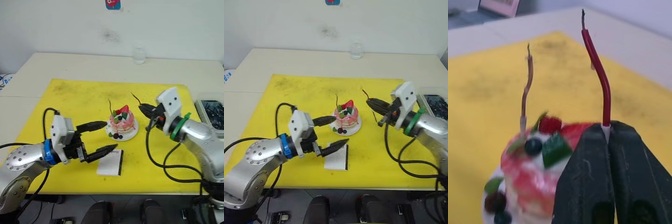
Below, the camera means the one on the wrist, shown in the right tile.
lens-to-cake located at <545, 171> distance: 0.16 metres
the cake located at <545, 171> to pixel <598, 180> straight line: 0.10 metres
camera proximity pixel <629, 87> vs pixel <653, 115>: pixel <653, 115>
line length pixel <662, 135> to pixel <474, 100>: 0.28 metres
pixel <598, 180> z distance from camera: 0.06 metres
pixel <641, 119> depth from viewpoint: 0.33 metres
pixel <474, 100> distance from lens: 0.37 metres
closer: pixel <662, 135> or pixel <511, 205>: pixel <511, 205>
